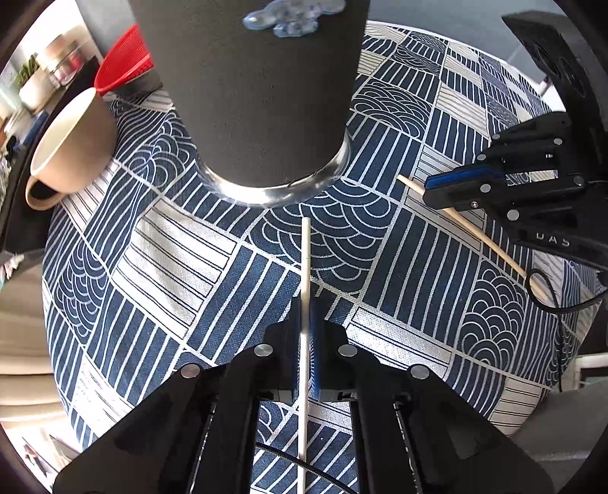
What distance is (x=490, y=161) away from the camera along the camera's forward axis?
109 millimetres

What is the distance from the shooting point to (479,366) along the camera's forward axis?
11.5 cm

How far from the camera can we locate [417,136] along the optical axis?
0.170 m

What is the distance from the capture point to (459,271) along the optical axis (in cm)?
13.5

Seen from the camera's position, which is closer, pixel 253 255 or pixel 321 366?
pixel 321 366

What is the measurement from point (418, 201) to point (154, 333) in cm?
19.9

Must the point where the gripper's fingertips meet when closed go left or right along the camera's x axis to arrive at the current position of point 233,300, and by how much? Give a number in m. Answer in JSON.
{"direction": "left", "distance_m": 0.040}

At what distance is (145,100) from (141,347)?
0.847 ft

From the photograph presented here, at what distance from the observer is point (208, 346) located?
0.120 metres

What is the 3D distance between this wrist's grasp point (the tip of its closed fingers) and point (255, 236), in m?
0.051

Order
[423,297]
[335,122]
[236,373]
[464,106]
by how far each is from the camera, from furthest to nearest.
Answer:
[464,106], [423,297], [335,122], [236,373]

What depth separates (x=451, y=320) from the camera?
0.414ft

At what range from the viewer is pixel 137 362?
11.2 centimetres

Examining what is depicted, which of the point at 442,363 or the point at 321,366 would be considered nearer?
the point at 321,366

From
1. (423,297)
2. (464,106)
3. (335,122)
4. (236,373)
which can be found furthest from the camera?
(464,106)

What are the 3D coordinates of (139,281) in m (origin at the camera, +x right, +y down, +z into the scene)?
(-0.108, 0.022, 0.126)

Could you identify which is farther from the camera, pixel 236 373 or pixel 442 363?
pixel 442 363

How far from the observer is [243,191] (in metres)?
0.142

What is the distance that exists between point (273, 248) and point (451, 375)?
0.145m

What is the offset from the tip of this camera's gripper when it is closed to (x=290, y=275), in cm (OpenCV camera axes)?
(-0.7, -1.9, 0.3)

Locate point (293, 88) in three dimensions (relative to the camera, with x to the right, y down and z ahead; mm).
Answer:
(-4, -60, 73)

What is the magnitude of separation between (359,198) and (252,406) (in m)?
0.132

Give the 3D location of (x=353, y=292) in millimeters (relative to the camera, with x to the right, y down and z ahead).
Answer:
(29, 26, 131)

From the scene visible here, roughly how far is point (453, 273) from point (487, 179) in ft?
0.220

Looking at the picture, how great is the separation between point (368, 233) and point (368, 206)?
0.019 m

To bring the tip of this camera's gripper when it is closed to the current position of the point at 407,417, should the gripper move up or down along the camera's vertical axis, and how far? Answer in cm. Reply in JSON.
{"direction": "down", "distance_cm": 1.8}

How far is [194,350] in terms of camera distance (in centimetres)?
11.8
